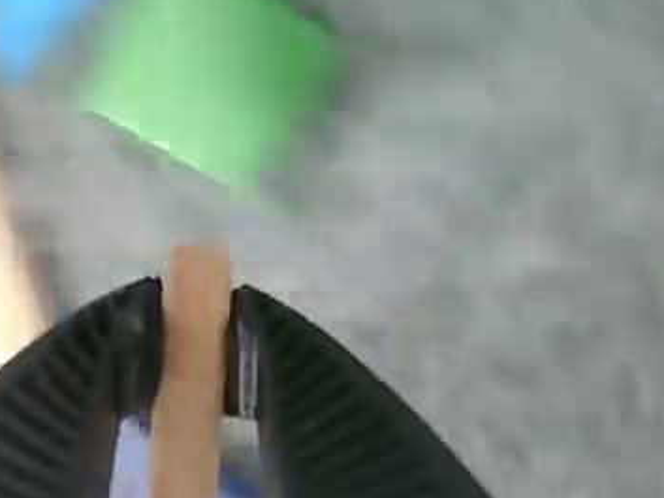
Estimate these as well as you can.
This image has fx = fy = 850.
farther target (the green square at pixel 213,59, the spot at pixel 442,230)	spot at pixel 442,230
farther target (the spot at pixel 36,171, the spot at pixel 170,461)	spot at pixel 36,171
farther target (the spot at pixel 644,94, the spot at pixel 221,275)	spot at pixel 644,94
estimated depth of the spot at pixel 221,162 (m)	0.161
